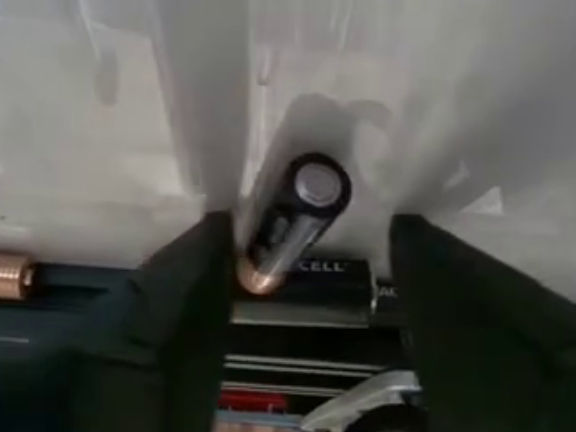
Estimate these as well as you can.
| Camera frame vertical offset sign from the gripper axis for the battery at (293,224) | Up |
